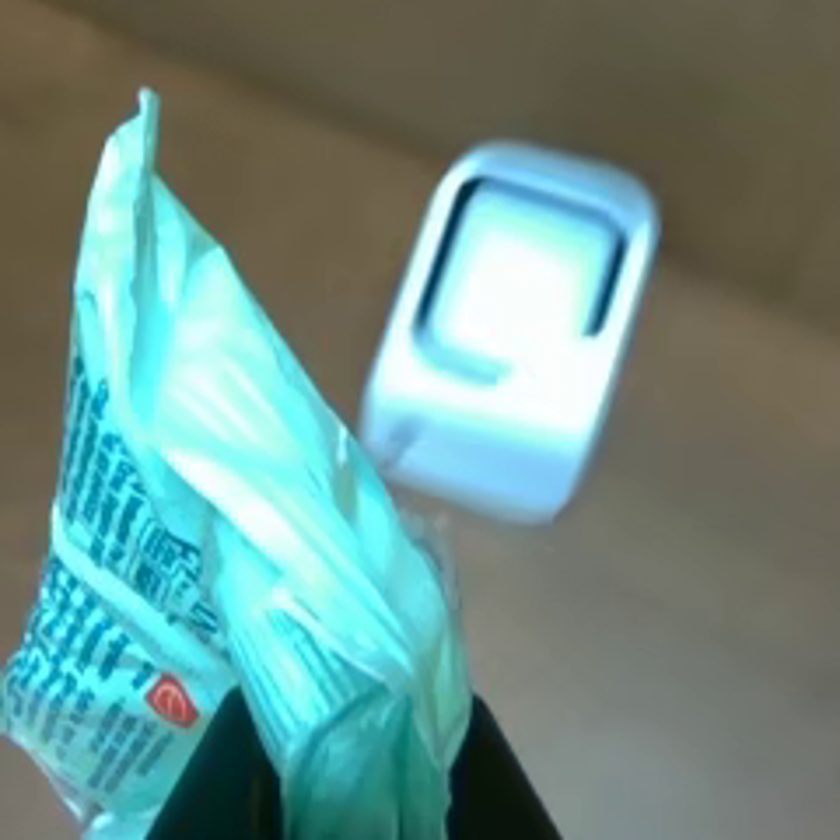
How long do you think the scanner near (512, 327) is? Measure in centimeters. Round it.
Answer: 15
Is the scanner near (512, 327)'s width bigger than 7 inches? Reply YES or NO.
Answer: NO.
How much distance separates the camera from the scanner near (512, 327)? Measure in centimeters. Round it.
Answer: 44
